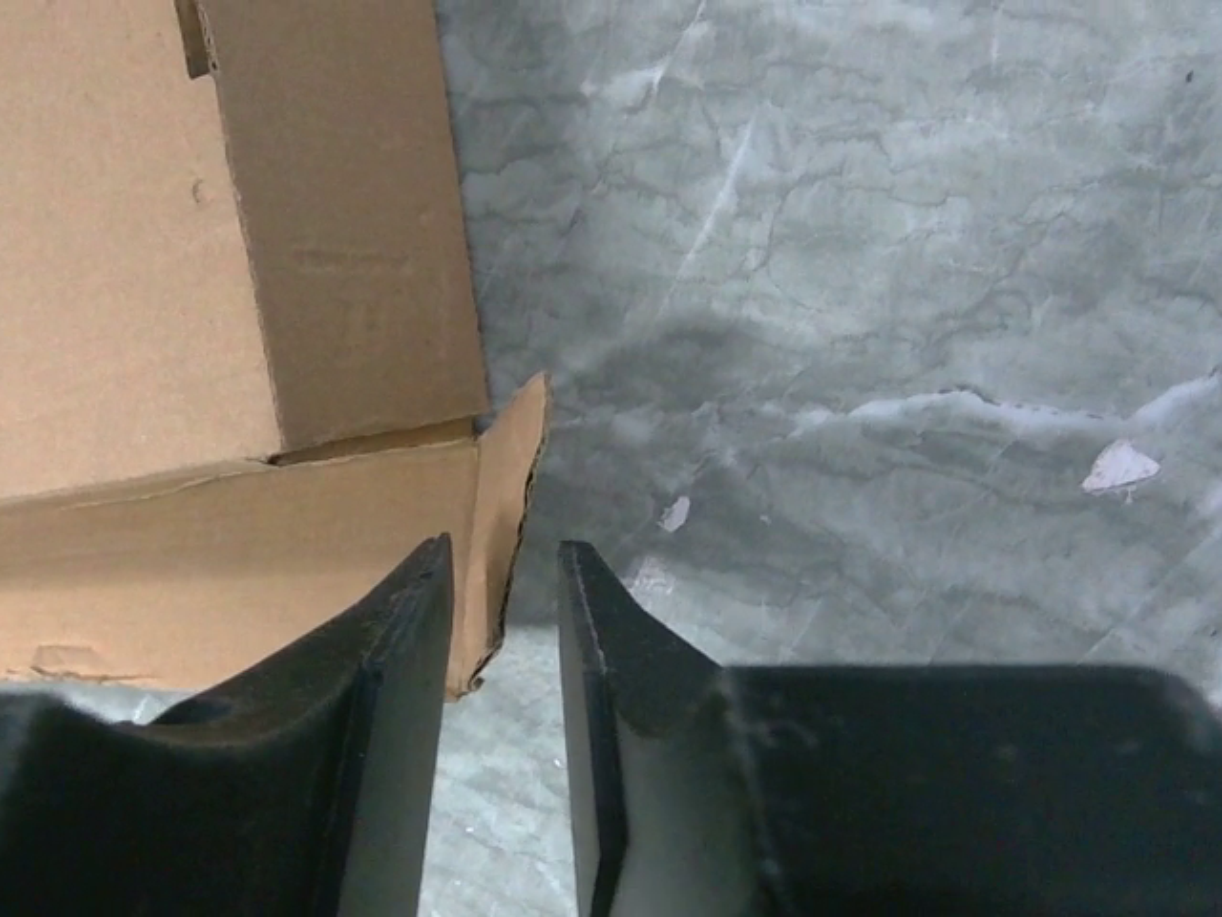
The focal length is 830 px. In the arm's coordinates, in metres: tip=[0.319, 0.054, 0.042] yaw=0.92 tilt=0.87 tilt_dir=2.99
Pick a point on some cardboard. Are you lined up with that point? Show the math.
Cardboard: at (92, 272)
Spot straight below the gripper: (588, 523)
Gap right in the picture ≈ -0.065 m
Gap up in the picture ≈ 0.051 m
Picture right, in the arm's axes = (cos(yaw), sin(yaw)) = (cos(0.92), sin(0.92)) = (0.606, 0.796)
Picture up, in the arm's axes = (-sin(yaw), cos(yaw)) = (-0.796, 0.606)
Move = gap right * picture right + gap up * picture up = -0.065 * (0.606, 0.796) + 0.051 * (-0.796, 0.606) = (-0.080, -0.021) m
Target = tip + move = (0.319, 0.054) + (-0.080, -0.021) = (0.239, 0.033) m
Length of the move = sqrt((-0.080)^2 + (-0.021)^2) = 0.083 m
Lined up (within 0.02 m)? 0.083 >= 0.02, so no
